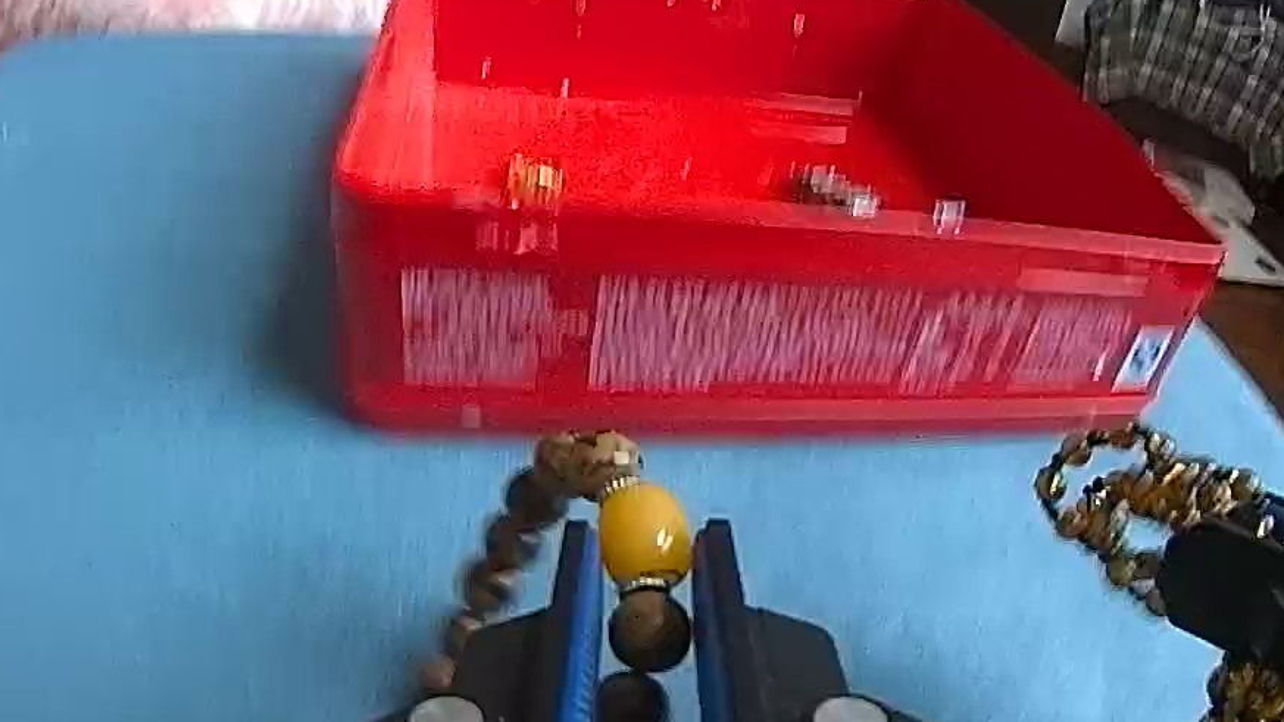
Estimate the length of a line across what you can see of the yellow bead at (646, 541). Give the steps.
Actual size ≈ 1.4 cm
Edges: (642, 480), (650, 585)
Size in the image = √((650 - 642)² + (585 - 480)²) = 105 px
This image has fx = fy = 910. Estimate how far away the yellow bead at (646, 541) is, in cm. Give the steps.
Depth = focal length × actual size / size in the image = 910 × 1.4 / 105 = 12.1 cm
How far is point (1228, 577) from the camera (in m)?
0.109
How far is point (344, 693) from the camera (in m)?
0.158
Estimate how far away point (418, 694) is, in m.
0.159
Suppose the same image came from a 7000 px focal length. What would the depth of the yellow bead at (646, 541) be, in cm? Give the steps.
Depth = focal length × actual size / size in the image = 7000 × 1.4 / 105 = 93.3 cm
